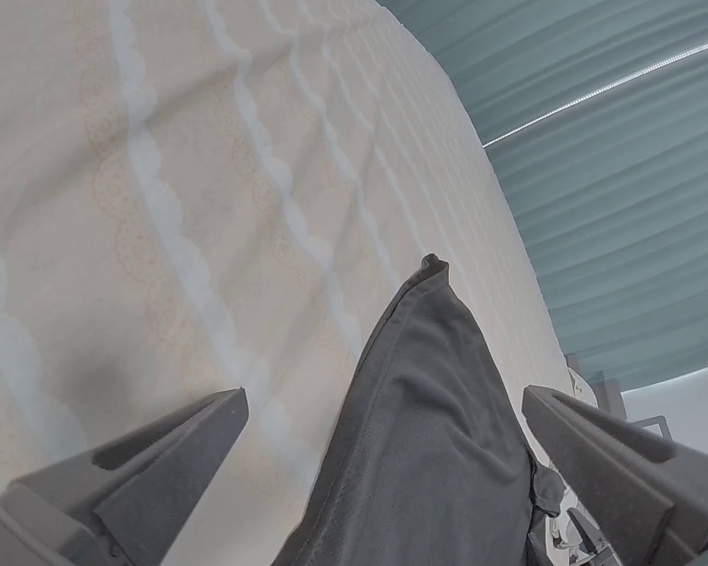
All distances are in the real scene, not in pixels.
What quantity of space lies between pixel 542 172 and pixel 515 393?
1.30 meters

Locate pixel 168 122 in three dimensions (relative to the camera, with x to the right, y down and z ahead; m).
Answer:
(-0.094, -0.076, 0.124)

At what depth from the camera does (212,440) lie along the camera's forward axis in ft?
0.27

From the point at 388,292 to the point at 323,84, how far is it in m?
0.20

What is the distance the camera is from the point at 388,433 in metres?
0.18

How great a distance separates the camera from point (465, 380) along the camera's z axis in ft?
0.92

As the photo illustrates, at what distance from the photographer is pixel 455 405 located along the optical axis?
25.0cm

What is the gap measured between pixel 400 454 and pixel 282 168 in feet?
0.66

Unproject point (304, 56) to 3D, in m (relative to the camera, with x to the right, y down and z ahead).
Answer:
(-0.050, -0.203, 0.226)

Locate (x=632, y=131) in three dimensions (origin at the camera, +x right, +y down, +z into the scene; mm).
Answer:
(1313, -689, 946)

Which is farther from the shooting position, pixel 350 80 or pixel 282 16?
pixel 350 80

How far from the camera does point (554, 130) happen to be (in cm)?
115.3

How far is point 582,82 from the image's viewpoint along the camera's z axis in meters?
0.99

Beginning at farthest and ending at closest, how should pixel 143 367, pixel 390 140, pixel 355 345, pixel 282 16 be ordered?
pixel 390 140
pixel 282 16
pixel 355 345
pixel 143 367

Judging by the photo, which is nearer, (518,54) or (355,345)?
(355,345)

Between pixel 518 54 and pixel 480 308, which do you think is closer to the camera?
pixel 480 308

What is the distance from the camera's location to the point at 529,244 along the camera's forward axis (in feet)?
4.68

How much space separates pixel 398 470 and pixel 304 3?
1.473 feet

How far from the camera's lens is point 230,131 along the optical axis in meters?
0.15

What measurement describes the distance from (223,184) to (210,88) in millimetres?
63

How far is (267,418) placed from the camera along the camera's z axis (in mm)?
131

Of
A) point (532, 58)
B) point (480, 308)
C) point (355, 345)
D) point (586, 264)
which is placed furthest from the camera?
point (586, 264)

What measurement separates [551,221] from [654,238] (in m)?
0.56
